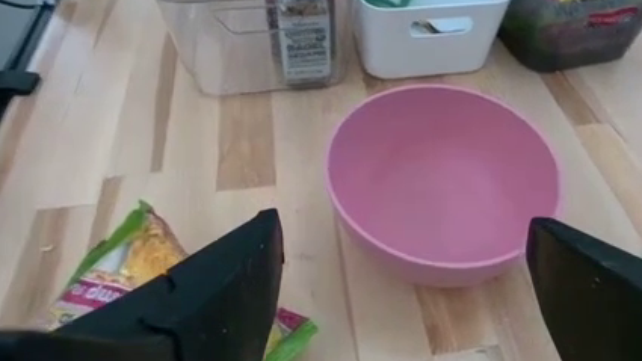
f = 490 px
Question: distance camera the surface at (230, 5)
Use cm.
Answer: Approximately 38.0 cm.

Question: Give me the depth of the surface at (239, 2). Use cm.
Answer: Close to 37.8 cm.

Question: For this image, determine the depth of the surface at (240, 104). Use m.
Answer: Roughly 0.450 m from the viewpoint.

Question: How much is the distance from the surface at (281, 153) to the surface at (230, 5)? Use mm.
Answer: Around 123 mm, point to point.

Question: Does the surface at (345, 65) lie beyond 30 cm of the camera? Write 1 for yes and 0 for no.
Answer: 1

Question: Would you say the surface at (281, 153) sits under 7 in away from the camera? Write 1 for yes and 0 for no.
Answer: 0

